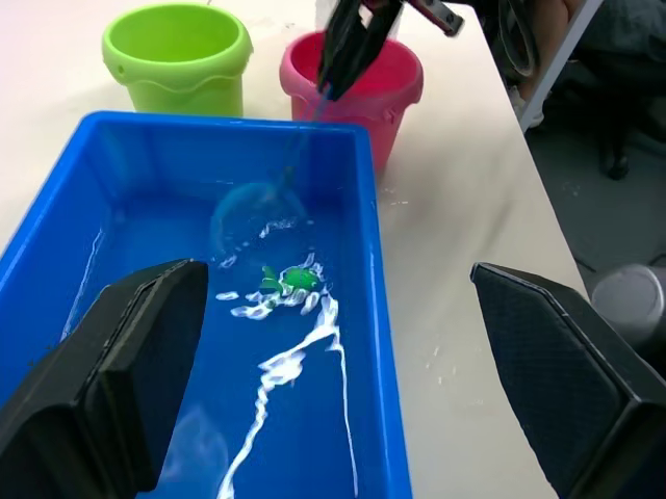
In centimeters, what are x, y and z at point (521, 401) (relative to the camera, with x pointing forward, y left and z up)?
(7.7, -3.6, -2.9)

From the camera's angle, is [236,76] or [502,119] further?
[502,119]

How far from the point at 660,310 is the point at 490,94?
0.949 feet

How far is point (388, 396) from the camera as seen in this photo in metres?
0.172

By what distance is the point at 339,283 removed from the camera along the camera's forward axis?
0.887 ft

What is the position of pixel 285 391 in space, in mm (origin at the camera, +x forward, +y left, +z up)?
(230, 26, -79)

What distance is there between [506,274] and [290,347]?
0.178 metres

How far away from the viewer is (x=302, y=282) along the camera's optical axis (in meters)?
0.265

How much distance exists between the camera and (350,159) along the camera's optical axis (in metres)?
0.280

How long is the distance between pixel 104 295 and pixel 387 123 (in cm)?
28.0

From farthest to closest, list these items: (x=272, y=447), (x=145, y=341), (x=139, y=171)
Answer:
(x=139, y=171), (x=272, y=447), (x=145, y=341)

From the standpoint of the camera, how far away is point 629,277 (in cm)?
42.2

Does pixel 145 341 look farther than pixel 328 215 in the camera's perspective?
No

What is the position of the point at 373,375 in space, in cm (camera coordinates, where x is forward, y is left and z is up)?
(18.1, -1.8, -5.5)

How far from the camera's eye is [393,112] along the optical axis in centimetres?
30.8

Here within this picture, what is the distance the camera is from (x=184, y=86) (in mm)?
288

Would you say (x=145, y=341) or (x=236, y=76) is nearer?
(x=145, y=341)

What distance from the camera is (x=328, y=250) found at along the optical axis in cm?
28.8

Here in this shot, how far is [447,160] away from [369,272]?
23.7 cm

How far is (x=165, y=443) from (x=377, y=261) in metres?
0.155

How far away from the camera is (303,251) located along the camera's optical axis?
0.937ft

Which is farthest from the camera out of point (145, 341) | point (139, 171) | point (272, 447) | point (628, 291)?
point (628, 291)

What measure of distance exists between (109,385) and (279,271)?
21.8cm
